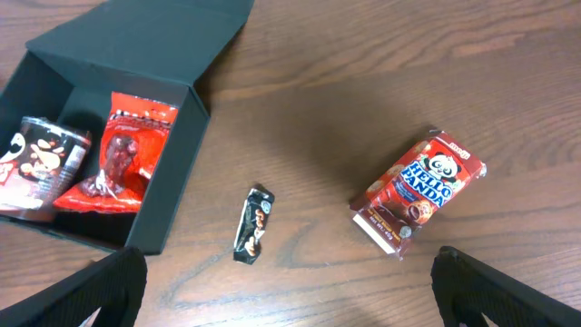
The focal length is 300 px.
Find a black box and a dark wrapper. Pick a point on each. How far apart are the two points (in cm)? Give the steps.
Black box: pixel (138, 48), depth ≈ 33.6 cm
Dark wrapper: pixel (259, 201), depth ≈ 34.0 cm
Offset across the image ≈ 22.3 cm
Depth offset = 34.0 − 33.6 = 0.4 cm
Distance = √(offset across the image² + depth offset²) = √(22.3² + 0.4²) = 22.3 cm
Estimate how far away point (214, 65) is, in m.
0.411
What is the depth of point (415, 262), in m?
0.338
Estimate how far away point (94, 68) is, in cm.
32.6
